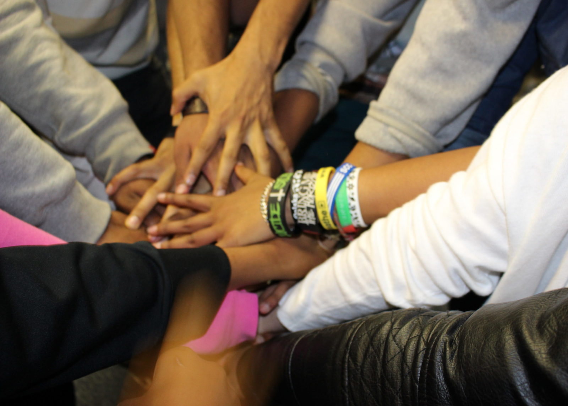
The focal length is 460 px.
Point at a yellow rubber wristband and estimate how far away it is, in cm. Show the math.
Position in the image: (323, 197)
Opposite edges: (322, 167), (326, 229)
Apparent span = sqrt((326 - 322)**2 + (229 - 167)**2) = 62 px
Real span ~ 5.8 cm
Depth = focal length * real span / apparent span = 460 * 5.8 / 62 = 43.0 cm
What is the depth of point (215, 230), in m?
0.46
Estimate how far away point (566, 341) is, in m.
0.22
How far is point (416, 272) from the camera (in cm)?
34.4
